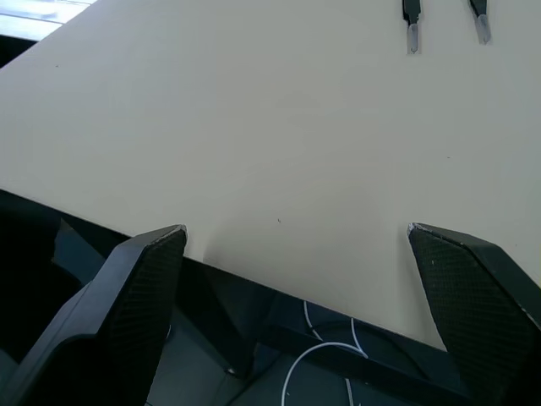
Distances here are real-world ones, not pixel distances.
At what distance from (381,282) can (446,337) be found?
0.080ft

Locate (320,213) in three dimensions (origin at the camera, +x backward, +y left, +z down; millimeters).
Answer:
(-115, -17, 4)

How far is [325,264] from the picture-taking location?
10.5 cm

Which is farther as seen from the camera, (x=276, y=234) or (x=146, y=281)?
(x=276, y=234)

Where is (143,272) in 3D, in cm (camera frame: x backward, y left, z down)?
(-6.9, 2.6, 1.5)

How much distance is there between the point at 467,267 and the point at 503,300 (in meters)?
0.011

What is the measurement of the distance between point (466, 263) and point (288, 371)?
0.790m

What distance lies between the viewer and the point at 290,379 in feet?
2.475

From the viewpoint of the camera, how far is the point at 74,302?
0.060 metres

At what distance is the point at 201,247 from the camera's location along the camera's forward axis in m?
0.112

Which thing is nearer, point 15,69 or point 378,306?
point 378,306

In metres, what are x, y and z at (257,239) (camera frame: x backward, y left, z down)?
(-0.111, 0.004, 0.013)

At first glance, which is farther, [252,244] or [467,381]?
[252,244]

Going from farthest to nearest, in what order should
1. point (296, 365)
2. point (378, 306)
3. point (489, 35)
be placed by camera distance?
point (296, 365) → point (489, 35) → point (378, 306)

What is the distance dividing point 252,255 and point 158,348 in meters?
0.041

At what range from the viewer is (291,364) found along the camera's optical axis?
30.02 inches

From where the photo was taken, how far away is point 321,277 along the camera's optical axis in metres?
0.103

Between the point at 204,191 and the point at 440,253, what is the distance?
81mm

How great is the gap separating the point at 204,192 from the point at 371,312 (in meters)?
0.070

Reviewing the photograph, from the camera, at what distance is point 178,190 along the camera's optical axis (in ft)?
0.400

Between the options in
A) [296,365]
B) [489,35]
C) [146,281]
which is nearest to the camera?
[146,281]

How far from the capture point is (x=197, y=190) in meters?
0.124

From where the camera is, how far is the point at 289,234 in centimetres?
11.1
